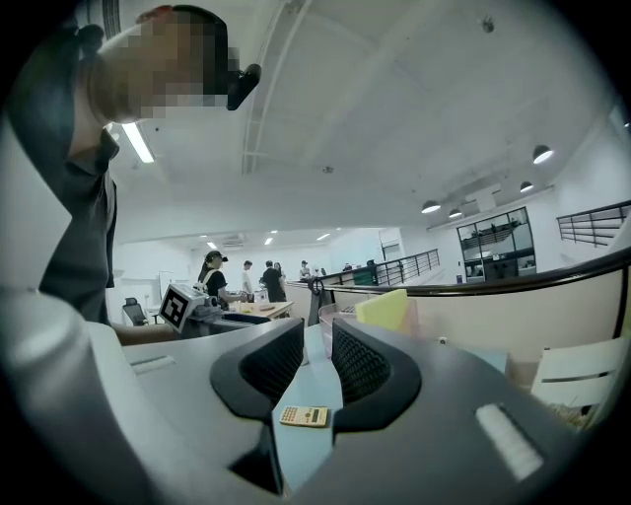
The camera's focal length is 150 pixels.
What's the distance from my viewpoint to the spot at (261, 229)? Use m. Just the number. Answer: 2.84
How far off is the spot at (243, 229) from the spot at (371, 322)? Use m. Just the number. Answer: 2.82
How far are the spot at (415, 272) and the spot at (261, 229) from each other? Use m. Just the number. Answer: 5.52
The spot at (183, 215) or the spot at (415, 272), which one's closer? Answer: spot at (183, 215)
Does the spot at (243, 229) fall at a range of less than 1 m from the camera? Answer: No.
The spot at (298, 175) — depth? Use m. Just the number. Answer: 3.23
